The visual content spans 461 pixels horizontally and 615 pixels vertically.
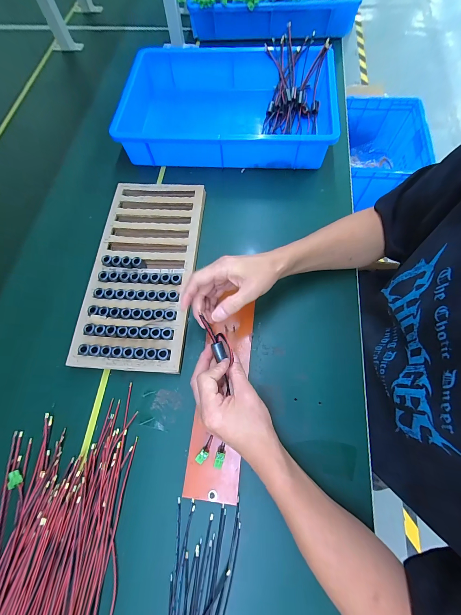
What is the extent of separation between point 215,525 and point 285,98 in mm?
765

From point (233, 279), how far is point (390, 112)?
1.141 meters

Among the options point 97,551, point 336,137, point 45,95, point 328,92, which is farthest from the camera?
point 45,95

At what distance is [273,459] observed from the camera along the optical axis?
29.7 cm

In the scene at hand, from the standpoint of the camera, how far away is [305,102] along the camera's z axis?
567 mm

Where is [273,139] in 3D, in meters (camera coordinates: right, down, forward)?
(0.076, -0.298, 0.462)

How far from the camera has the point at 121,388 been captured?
0.397m

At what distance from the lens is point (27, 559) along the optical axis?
0.312 metres

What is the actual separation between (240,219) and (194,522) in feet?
1.729

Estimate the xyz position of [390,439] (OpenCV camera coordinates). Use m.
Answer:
(0.212, 0.175, 0.345)

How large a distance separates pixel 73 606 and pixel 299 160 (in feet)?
2.427

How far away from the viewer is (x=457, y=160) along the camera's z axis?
0.283 metres

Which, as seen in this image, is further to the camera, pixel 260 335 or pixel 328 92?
pixel 328 92

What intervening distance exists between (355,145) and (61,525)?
4.745ft

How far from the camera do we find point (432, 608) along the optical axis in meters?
0.226

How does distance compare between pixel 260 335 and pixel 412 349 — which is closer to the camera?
pixel 412 349

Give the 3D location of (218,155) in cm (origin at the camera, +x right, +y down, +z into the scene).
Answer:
(-2.3, -29.5, 50.6)

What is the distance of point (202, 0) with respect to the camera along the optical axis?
57.5 centimetres

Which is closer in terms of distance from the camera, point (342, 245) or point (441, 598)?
point (441, 598)

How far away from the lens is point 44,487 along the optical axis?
34.7 centimetres

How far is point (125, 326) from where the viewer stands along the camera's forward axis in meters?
0.403

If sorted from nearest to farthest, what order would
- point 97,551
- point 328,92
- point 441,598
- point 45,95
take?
point 441,598 → point 97,551 → point 328,92 → point 45,95

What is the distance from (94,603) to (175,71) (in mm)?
909
